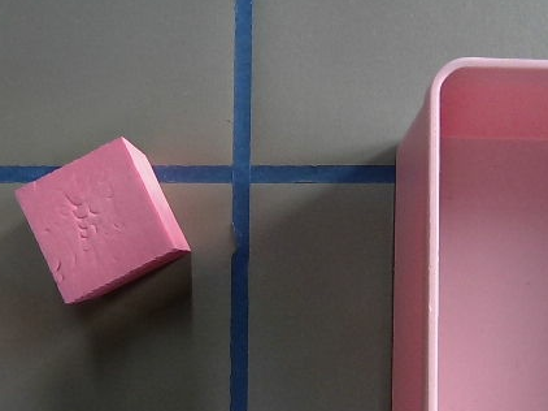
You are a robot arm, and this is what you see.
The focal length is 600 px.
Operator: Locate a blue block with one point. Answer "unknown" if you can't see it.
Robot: unknown
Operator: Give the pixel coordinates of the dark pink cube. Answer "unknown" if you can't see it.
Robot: (100, 219)
